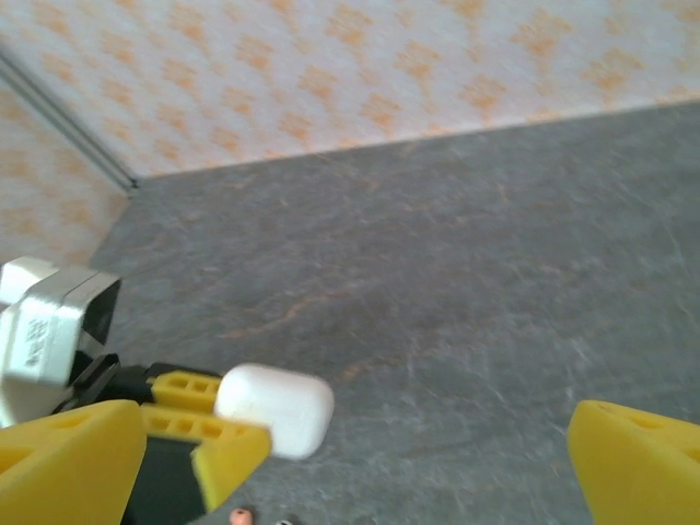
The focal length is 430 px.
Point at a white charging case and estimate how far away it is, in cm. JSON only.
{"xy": [286, 401], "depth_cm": 21.4}
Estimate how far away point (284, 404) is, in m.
0.21
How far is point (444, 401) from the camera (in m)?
0.38
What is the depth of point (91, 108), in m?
0.76
